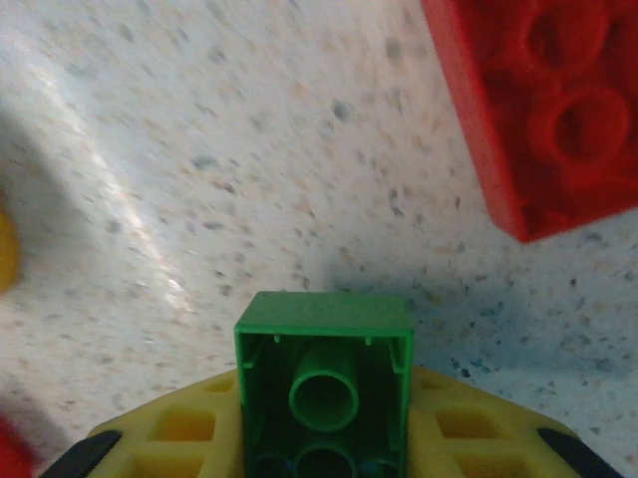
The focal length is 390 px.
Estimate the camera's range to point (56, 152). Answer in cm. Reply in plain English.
Point (56, 152) has a depth from the camera of 10.2 cm.

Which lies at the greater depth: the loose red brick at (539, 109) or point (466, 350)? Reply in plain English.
Looking at the loose red brick at (539, 109) and point (466, 350), the one further back is point (466, 350).

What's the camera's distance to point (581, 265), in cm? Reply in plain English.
Looking through the camera, point (581, 265) is about 9.3 cm away.

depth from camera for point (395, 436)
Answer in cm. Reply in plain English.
Measured from the camera, point (395, 436) is 7.3 cm away.

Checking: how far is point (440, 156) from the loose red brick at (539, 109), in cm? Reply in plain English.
The distance of point (440, 156) from the loose red brick at (539, 109) is about 2.7 cm.

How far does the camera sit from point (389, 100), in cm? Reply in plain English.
Looking through the camera, point (389, 100) is about 8.9 cm away.

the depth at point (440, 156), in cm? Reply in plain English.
From where the picture was taken, point (440, 156) is about 9.1 cm away.

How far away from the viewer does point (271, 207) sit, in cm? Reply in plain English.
The camera sees point (271, 207) at a depth of 9.9 cm.

